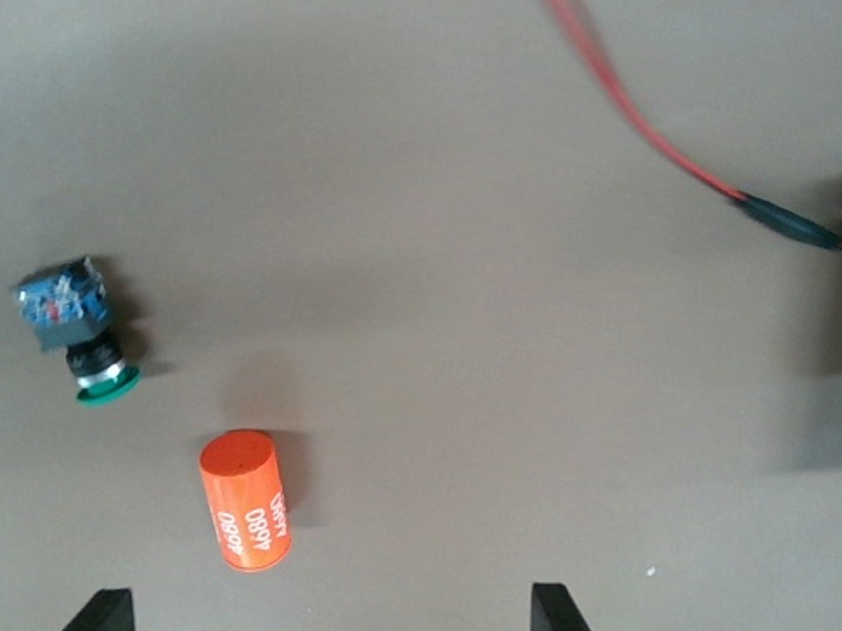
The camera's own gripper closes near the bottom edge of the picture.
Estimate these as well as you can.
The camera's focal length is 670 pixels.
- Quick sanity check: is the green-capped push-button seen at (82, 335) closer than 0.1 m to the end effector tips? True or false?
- false
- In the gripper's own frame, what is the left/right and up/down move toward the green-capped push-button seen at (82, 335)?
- 0.152 m to the left, 0.051 m up
